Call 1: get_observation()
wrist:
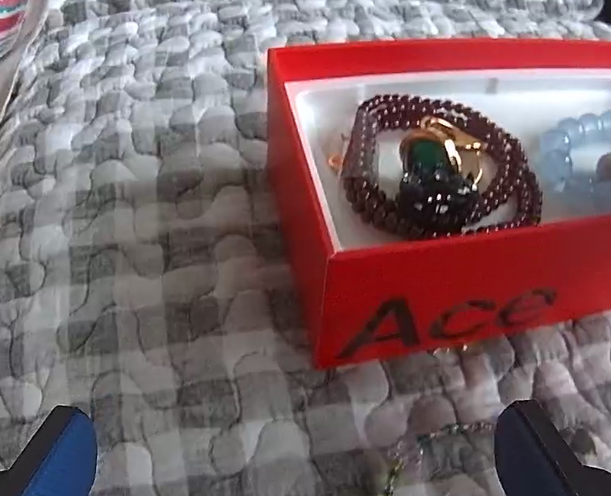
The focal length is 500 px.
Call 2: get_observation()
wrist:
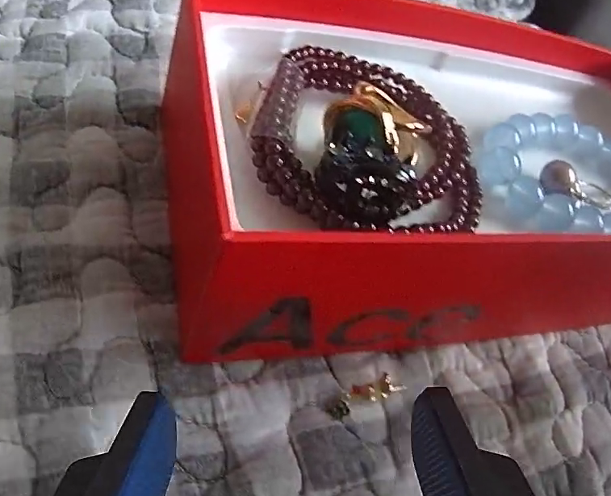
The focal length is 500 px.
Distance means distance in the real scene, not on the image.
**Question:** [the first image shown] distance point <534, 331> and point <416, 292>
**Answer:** 6.4 cm

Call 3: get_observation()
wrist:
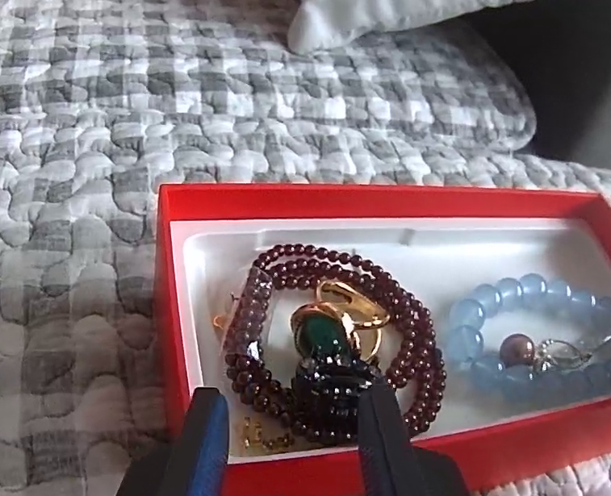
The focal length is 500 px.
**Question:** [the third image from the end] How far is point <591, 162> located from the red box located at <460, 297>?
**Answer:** 8.2 cm

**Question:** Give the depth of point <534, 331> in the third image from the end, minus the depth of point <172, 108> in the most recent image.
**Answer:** -13.6 cm

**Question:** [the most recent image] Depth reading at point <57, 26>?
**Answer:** 36.9 cm

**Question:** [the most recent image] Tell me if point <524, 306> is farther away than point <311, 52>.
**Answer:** No

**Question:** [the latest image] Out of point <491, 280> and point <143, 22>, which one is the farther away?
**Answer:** Point <143, 22>

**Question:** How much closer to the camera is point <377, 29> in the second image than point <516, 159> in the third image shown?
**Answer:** 17.0 cm

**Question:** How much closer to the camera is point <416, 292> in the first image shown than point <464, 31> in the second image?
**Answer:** 3.2 cm

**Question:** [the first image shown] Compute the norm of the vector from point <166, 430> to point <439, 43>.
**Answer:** 16.2 cm

